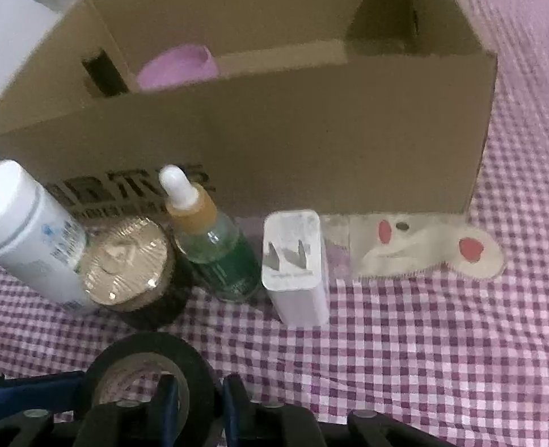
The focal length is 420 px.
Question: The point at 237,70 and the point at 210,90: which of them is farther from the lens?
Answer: That would be the point at 237,70.

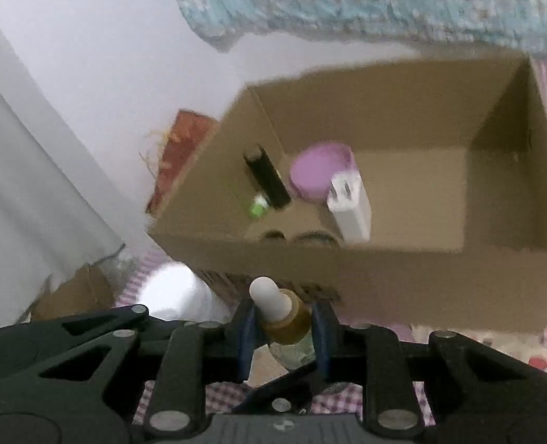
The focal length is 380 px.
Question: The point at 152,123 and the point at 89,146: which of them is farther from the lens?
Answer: That would be the point at 152,123.

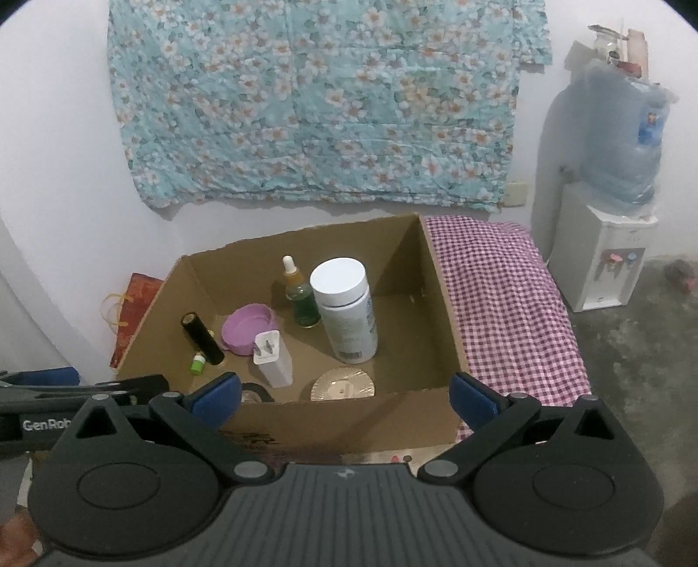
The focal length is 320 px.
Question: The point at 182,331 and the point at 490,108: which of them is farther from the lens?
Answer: That would be the point at 490,108.

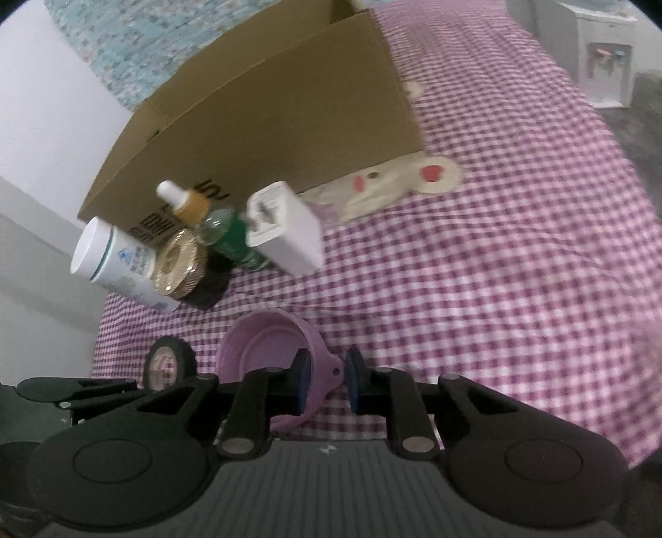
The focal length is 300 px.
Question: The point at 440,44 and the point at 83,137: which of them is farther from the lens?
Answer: That would be the point at 83,137.

